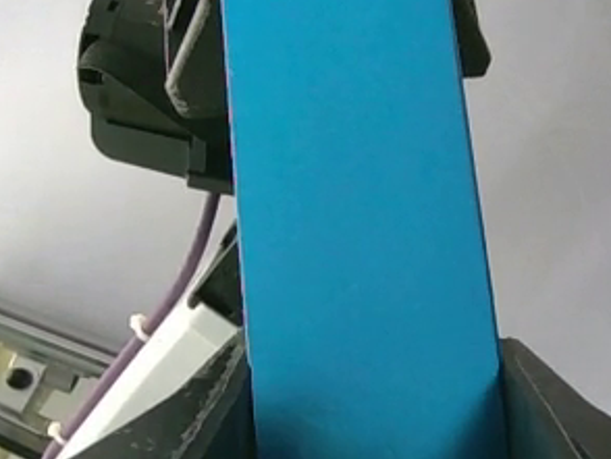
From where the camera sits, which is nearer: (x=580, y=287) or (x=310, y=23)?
(x=310, y=23)

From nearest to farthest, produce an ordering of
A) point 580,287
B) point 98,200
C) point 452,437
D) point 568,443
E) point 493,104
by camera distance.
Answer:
point 568,443 < point 452,437 < point 493,104 < point 580,287 < point 98,200

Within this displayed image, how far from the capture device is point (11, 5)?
2.222 ft

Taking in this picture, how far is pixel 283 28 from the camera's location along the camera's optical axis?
0.135 meters

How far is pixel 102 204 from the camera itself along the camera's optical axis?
2.543 ft

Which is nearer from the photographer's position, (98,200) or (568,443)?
(568,443)

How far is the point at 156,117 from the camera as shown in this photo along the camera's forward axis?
329mm

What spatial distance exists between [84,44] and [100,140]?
0.139 feet

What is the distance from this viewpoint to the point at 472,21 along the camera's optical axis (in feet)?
0.698

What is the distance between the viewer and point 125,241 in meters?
0.796

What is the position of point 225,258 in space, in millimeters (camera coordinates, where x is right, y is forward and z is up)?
(-33, 356, -13)

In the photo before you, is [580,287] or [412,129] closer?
[412,129]

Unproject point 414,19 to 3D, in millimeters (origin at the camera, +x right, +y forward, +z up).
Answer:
(18, 134, 35)

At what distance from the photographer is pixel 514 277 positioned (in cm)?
71.5

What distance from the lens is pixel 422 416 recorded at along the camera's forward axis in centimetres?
11.8

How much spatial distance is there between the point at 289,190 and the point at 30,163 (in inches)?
26.95

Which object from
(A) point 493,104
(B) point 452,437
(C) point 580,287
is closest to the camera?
(B) point 452,437

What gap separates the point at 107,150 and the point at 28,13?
14.95 inches

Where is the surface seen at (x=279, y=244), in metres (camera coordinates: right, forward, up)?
(-0.004, 0.126, -0.002)

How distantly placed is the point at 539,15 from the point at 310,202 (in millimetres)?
508

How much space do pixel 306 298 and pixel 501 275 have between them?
62.1 cm

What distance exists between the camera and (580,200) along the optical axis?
25.93 inches
